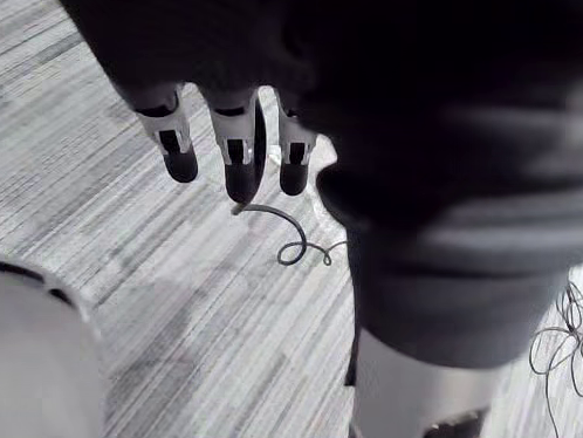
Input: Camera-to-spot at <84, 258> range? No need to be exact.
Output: 57 cm.
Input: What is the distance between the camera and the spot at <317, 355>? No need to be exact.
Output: 77 cm.
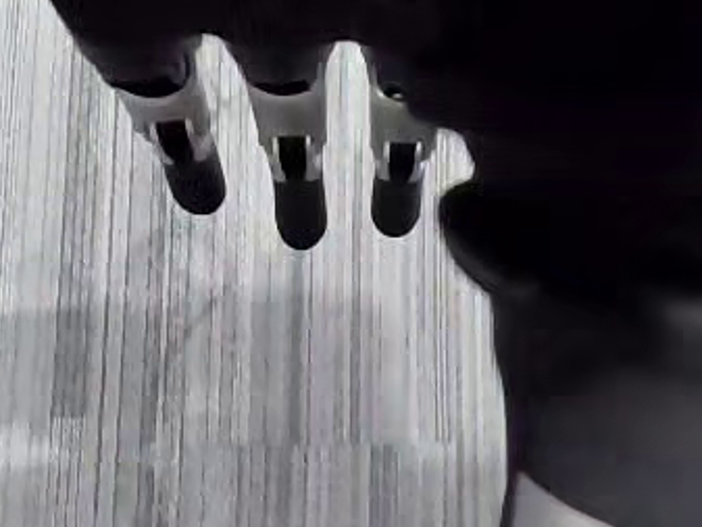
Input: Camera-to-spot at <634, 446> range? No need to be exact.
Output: 7 cm.
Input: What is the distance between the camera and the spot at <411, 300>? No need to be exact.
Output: 71 cm.
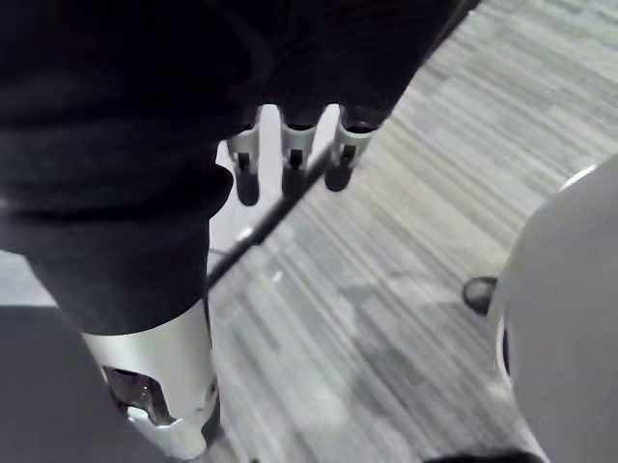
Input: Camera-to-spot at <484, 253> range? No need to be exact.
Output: 52 cm.
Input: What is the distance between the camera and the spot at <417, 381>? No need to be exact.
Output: 54 cm.
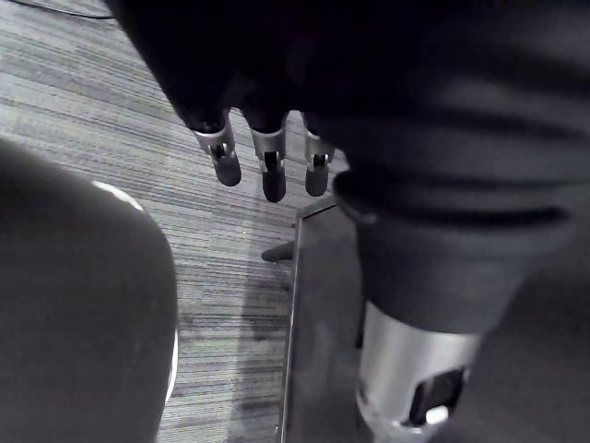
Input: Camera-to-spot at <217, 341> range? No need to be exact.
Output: 57 cm.
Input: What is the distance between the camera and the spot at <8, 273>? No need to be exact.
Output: 12 cm.
